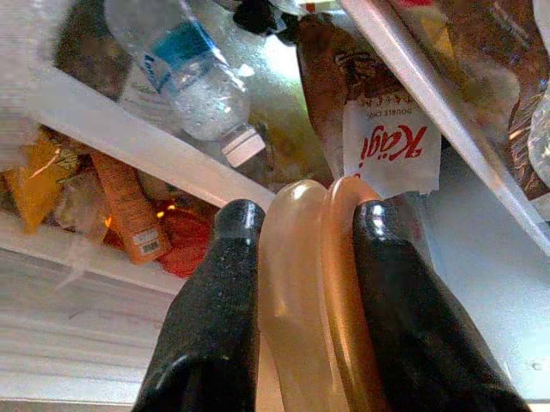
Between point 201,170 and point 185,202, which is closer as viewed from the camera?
point 201,170

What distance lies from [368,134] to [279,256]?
339 mm

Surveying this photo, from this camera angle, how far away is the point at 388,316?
0.198ft

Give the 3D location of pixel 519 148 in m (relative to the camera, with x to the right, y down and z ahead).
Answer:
(0.119, -0.028, 0.171)

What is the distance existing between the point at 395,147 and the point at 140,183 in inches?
11.62

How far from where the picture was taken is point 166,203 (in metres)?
0.408

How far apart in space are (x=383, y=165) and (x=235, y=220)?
0.363m

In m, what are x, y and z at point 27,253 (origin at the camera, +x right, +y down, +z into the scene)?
(-0.246, 0.048, 0.341)

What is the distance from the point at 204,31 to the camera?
0.246 metres

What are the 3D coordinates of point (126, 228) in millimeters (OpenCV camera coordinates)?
(-161, 25, 372)

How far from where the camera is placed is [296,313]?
0.072 metres

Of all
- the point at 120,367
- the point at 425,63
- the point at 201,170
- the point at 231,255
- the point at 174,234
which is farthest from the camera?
the point at 120,367

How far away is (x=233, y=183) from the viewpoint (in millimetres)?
272

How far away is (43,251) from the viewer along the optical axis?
0.344 metres

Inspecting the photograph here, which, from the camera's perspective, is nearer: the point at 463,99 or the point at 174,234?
the point at 463,99

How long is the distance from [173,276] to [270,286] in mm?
377

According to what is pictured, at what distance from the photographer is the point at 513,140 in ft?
0.546

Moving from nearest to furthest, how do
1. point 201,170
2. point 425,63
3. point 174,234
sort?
point 425,63 < point 201,170 < point 174,234

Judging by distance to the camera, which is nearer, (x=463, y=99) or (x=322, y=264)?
(x=322, y=264)

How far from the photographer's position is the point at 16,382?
18.99 inches

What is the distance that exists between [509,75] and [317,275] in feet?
0.440

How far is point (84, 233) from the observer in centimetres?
36.7

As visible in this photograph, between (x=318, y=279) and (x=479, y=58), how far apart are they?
0.125 metres
